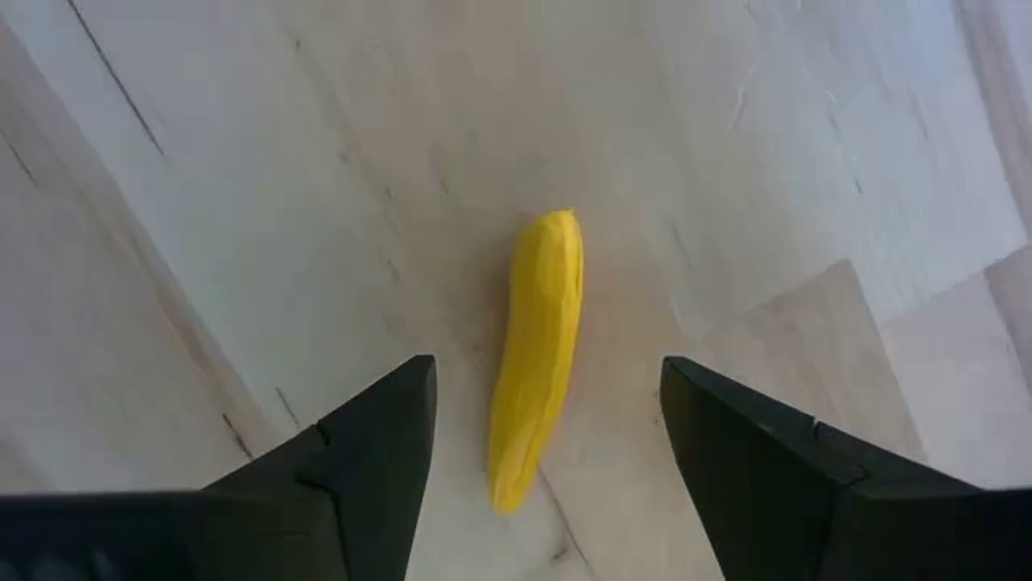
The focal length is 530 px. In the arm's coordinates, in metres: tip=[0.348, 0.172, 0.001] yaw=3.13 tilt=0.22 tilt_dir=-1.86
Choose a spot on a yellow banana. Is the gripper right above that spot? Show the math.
Yellow banana: at (545, 267)
Spot straight below the gripper: (563, 378)
Error right in the picture ≈ -0.004 m
Error up in the picture ≈ 0.024 m
Picture right, in the arm's axes = (cos(yaw), sin(yaw)) = (cos(3.13), sin(3.13)) = (-1.000, 0.012)
Picture up, in the arm's axes = (-sin(yaw), cos(yaw)) = (-0.012, -1.000)
Move = error right * picture right + error up * picture up = -0.004 * (-1.000, 0.012) + 0.024 * (-0.012, -1.000) = (0.004, -0.024) m
Goal = tip + move = (0.348, 0.172) + (0.004, -0.024) = (0.352, 0.148) m
Length of the move = sqrt(0.004^2 + (-0.024)^2) = 0.024 m
Lined up (within 0.02 m)? 0.024 >= 0.02, so no
